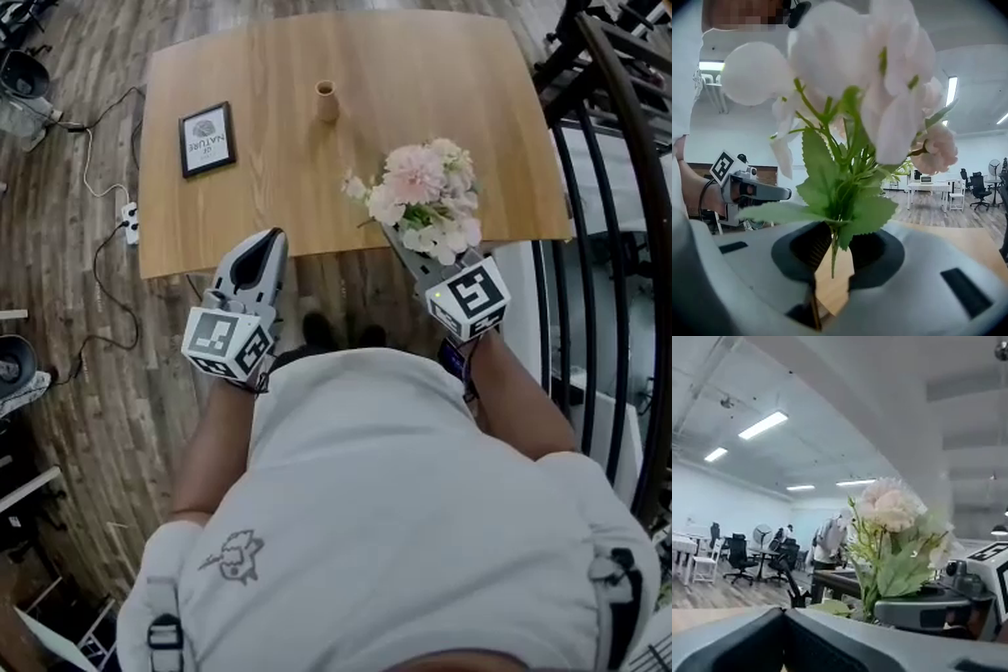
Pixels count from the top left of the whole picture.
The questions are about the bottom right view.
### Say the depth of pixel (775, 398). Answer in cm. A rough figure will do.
I'd say 324 cm.

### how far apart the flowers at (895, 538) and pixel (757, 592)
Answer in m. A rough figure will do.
About 3.47 m apart.

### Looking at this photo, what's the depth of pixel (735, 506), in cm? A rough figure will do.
About 554 cm.

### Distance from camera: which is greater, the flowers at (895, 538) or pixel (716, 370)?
It would be pixel (716, 370).

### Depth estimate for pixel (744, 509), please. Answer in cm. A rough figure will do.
It's about 565 cm away.

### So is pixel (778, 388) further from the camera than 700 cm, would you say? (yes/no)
no

